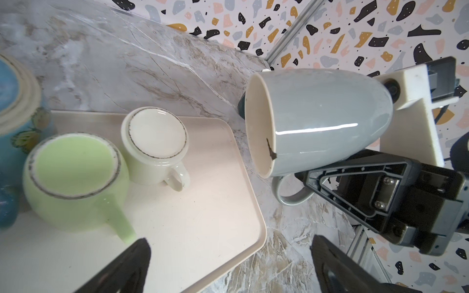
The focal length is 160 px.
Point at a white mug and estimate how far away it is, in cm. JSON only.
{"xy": [154, 132], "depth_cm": 20.5}
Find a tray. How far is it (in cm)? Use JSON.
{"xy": [201, 226], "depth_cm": 27.3}
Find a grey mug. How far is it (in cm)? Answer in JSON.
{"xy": [316, 114], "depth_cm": 10.7}
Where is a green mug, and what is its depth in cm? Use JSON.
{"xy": [75, 173], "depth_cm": 13.1}
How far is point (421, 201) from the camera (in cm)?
13.2
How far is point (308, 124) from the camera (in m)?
0.106
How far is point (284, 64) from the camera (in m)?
0.714
